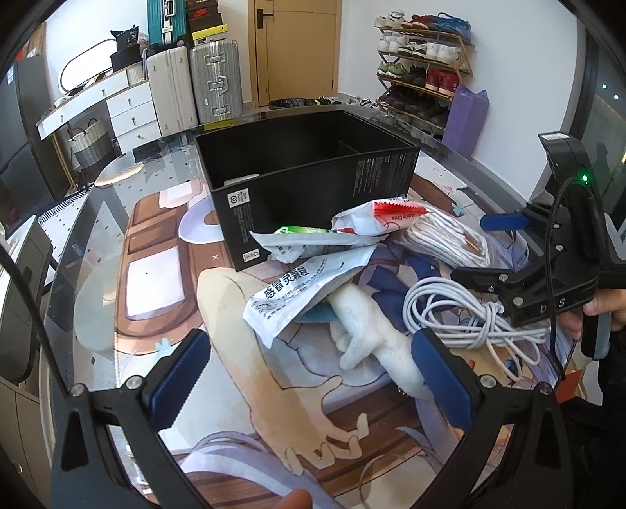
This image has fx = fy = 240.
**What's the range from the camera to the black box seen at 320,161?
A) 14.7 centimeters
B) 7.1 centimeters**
A) 14.7 centimeters

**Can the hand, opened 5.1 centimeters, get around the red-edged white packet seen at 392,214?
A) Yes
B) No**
A) Yes

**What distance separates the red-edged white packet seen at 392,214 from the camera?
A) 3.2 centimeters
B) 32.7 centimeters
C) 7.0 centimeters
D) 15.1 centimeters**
D) 15.1 centimeters

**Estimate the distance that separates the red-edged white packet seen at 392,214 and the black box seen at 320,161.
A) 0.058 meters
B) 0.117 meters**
A) 0.058 meters

